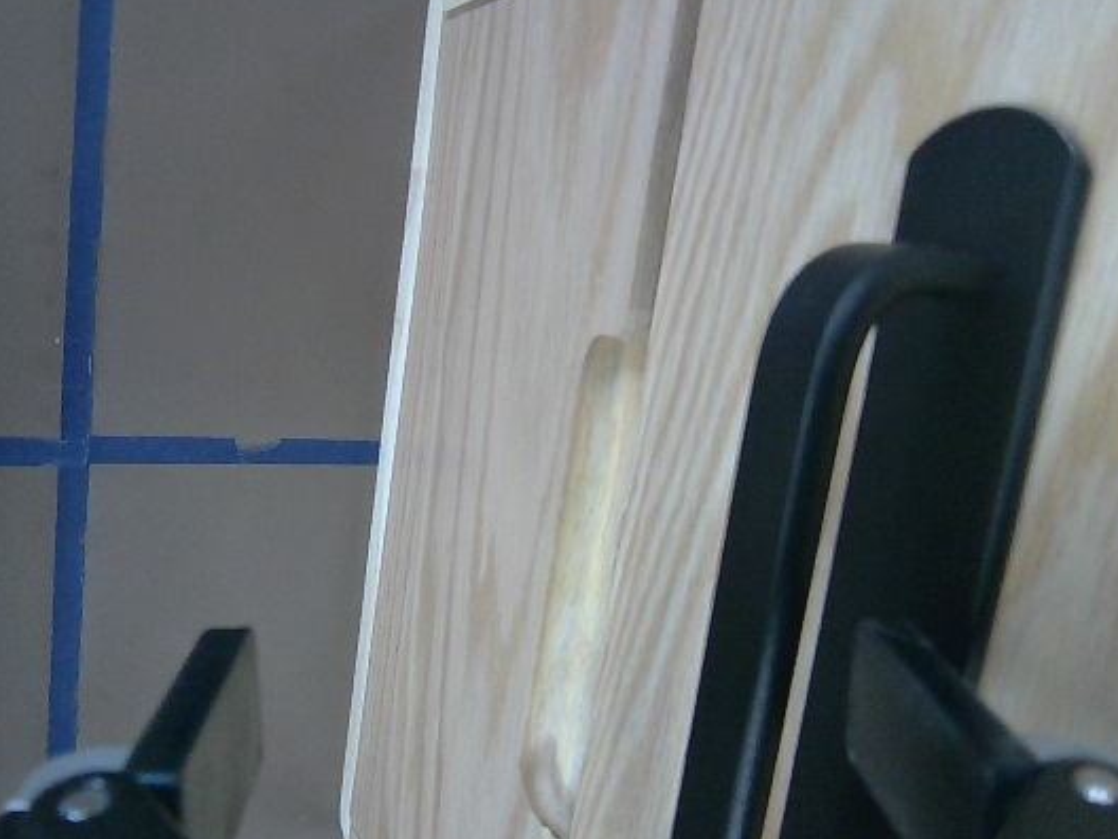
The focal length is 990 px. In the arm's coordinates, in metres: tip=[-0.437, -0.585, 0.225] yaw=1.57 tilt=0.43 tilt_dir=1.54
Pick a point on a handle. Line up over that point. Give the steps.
Handle: at (964, 310)
Spot straight below the gripper: (266, 402)
Error right in the image ≈ 0.056 m
Error up in the image ≈ 0.054 m
Image right, in the arm's axes = (cos(yaw), sin(yaw)) = (cos(1.57), sin(1.57)) = (0.001, 1.000)
Image up, in the arm's axes = (-sin(yaw), cos(yaw)) = (-1.000, 0.001)
Move = error right × image right + error up × image up = 0.056 × (0.001, 1.000) + 0.054 × (-1.000, 0.001) = (-0.054, 0.056) m
Goal = tip + move = (-0.437, -0.585) + (-0.054, 0.056) = (-0.491, -0.529) m
Distance to move = √((-0.054)² + 0.056²) = 0.078 m
Lined up to begin with (within 0.02 m)? 0.078 ≥ 0.02, so no
